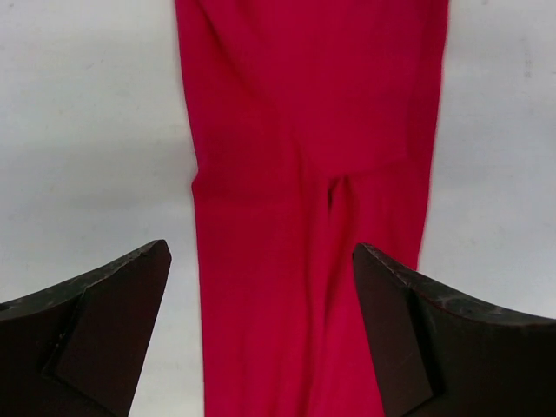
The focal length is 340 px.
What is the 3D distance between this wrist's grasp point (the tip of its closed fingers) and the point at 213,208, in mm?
115

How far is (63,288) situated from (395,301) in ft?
0.306

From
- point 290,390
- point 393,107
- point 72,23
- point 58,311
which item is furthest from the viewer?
point 290,390

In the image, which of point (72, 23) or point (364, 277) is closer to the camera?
point (364, 277)

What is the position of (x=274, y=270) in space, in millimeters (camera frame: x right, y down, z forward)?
(2, 47, 272)

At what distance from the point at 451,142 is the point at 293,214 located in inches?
5.96

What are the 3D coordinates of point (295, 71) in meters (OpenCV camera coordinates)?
(0.018, -0.102, 0.247)

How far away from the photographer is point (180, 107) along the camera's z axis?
244 mm

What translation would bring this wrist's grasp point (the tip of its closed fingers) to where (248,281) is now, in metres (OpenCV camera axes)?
(-0.013, 0.039, 0.121)

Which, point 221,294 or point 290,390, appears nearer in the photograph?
point 221,294

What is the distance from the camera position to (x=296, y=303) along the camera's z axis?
0.280 metres

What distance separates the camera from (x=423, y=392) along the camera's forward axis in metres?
0.081

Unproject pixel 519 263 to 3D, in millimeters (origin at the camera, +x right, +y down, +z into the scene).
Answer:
(240, 50, 326)

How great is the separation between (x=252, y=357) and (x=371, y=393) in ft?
0.397

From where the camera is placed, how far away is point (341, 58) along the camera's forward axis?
251 mm

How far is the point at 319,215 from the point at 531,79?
0.223 metres

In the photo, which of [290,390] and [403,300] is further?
[290,390]

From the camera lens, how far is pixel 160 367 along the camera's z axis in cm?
27.6

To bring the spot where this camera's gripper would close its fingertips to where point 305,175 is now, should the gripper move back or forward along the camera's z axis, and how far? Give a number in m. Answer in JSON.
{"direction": "forward", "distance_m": 0.112}

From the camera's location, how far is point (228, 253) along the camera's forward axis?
0.264 meters

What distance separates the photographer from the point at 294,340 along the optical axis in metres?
0.286

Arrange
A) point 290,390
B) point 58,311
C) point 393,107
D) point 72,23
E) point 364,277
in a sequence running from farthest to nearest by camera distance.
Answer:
point 290,390 → point 393,107 → point 72,23 → point 364,277 → point 58,311

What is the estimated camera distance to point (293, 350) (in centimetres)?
28.7

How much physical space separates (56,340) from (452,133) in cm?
30.8

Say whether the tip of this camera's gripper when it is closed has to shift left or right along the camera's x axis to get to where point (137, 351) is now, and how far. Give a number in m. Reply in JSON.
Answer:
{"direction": "left", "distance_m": 0.041}

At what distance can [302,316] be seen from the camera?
0.283 meters

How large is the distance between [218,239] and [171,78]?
0.121m
